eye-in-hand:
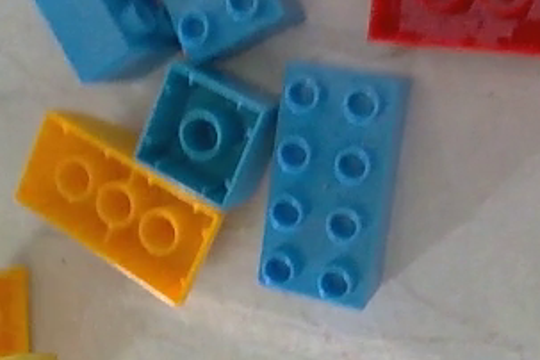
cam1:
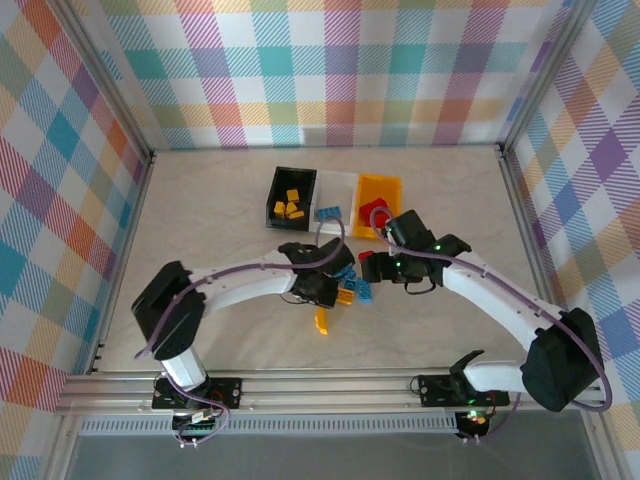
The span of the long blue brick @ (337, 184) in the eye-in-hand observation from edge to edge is 33 mm.
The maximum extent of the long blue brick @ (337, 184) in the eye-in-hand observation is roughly 61 mm.
